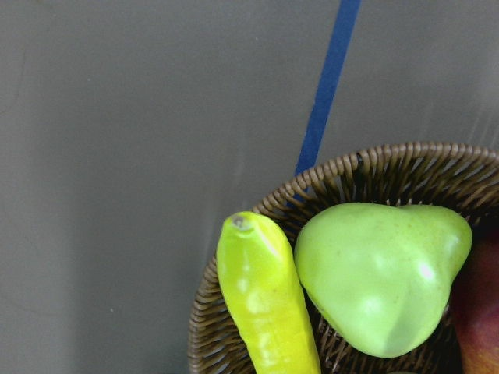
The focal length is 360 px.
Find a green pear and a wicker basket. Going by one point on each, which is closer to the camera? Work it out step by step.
Green pear: at (378, 266), depth ~ 14.8 cm
Wicker basket: at (454, 177), depth ~ 17.3 cm
Comparison: 14.8 < 17.3
Closer: green pear
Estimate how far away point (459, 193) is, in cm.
17.9
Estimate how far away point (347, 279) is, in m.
0.150
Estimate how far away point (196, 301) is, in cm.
19.1
